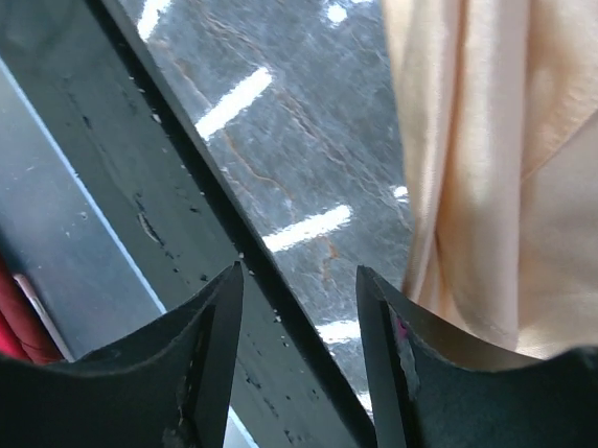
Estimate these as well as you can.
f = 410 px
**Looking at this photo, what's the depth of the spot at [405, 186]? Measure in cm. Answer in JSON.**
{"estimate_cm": 15.9}

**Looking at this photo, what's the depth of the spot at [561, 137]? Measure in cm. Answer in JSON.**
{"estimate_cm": 11.9}

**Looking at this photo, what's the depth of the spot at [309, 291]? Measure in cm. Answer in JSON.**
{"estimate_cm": 21.9}

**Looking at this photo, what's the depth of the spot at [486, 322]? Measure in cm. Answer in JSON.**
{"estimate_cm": 13.5}

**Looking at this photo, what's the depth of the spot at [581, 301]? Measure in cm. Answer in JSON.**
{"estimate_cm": 13.3}

